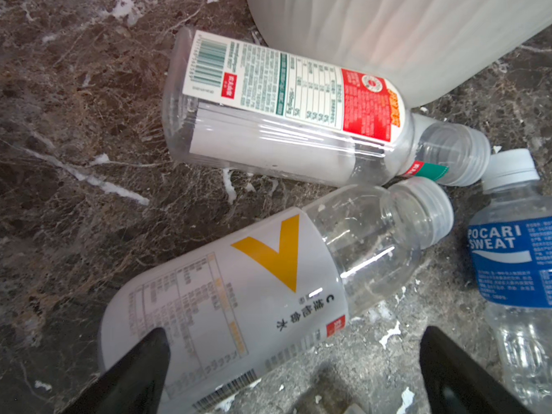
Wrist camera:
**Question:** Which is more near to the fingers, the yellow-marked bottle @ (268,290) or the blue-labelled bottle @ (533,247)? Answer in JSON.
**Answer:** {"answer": "yellow-marked bottle"}

